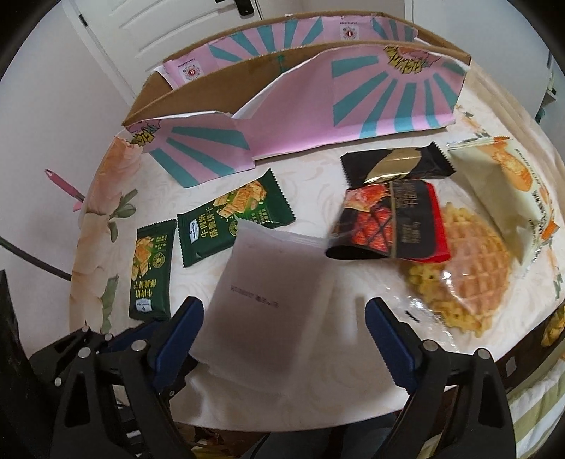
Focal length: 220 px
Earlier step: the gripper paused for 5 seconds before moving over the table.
1. Not the pixel distance, the real one: how far is the pink-and-teal cardboard box located at x=300, y=106 from the red-black pack located at x=392, y=226 (millimeters)?
That's roughly 107 millimeters.
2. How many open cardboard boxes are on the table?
There is one open cardboard box on the table.
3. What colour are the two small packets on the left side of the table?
Dark green
4. What is the distance between the camera and the spot at pixel x=417, y=127 (millimeters)?
Its depth is about 159 millimeters.
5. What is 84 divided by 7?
12
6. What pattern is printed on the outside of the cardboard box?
Sunburst-like stripes
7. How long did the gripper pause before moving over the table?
5 seconds
8. Please determine whether the red-black pack located at x=392, y=226 is closer to the camera than the pink-and-teal cardboard box located at x=300, y=106. Return a boolean.
True
